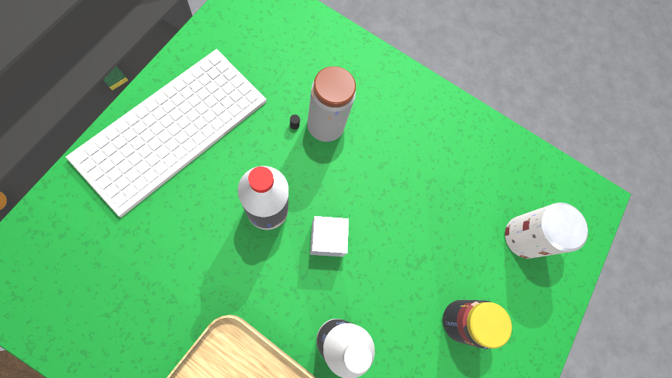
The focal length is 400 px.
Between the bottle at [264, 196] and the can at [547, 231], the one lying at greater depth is the can.
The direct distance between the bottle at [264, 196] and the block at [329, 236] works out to 14.0 cm.
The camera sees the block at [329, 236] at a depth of 59.5 cm.
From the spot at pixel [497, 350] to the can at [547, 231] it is 21.0 cm.
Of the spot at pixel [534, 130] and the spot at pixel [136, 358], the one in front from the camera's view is the spot at pixel [136, 358].
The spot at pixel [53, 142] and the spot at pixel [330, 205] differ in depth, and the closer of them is the spot at pixel [330, 205].
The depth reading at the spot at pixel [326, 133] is 65.2 cm.
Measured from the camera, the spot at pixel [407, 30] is 182.5 cm away.
